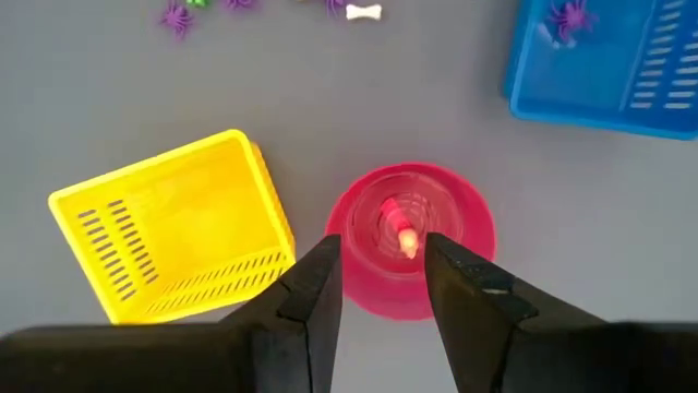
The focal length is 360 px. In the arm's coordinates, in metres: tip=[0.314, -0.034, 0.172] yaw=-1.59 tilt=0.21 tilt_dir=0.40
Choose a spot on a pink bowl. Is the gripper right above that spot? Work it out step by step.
Pink bowl: at (412, 237)
Where the gripper would land: (380, 183)
Offset right in the picture ≈ 0.026 m
Offset up in the picture ≈ -0.041 m
Picture right, in the arm's axes = (cos(yaw), sin(yaw)) = (cos(-1.59), sin(-1.59)) = (-0.019, -1.000)
Picture up, in the arm's axes = (-sin(yaw), cos(yaw)) = (1.000, -0.019)
Move = offset right × picture right + offset up × picture up = 0.026 × (-0.019, -1.000) + (-0.041) × (1.000, -0.019) = (-0.041, -0.025) m
Goal = tip + move = (0.314, -0.034) + (-0.041, -0.025) = (0.273, -0.059) m
Distance to move = √((-0.041)² + (-0.025)²) = 0.048 m
Lined up (within 0.02 m)? 0.048 ≥ 0.02, so no
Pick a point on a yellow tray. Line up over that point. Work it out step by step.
Yellow tray: at (173, 223)
Where the gripper would land: (380, 183)
Offset right in the picture ≈ -0.173 m
Offset up in the picture ≈ -0.037 m
Picture right, in the arm's axes = (cos(yaw), sin(yaw)) = (cos(-1.59), sin(-1.59)) = (-0.019, -1.000)
Picture up, in the arm's axes = (-sin(yaw), cos(yaw)) = (1.000, -0.019)
Move = offset right × picture right + offset up × picture up = -0.173 × (-0.019, -1.000) + (-0.037) × (1.000, -0.019) = (-0.034, 0.174) m
Goal = tip + move = (0.314, -0.034) + (-0.034, 0.174) = (0.280, 0.140) m
Distance to move = √((-0.034)² + 0.174²) = 0.177 m
Lined up to begin with (within 0.02 m)? 0.177 ≥ 0.02, so no
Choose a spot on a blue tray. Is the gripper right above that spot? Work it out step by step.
Blue tray: at (605, 60)
Where the gripper would land: (380, 183)
Offset right in the picture ≈ 0.155 m
Offset up in the picture ≈ 0.090 m
Picture right, in the arm's axes = (cos(yaw), sin(yaw)) = (cos(-1.59), sin(-1.59)) = (-0.019, -1.000)
Picture up, in the arm's axes = (-sin(yaw), cos(yaw)) = (1.000, -0.019)
Move = offset right × picture right + offset up × picture up = 0.155 × (-0.019, -1.000) + 0.090 × (1.000, -0.019) = (0.087, -0.157) m
Goal = tip + move = (0.314, -0.034) + (0.087, -0.157) = (0.401, -0.191) m
Distance to move = √(0.087² + (-0.157)²) = 0.179 m
Lined up (within 0.02 m)? 0.179 ≥ 0.02, so no
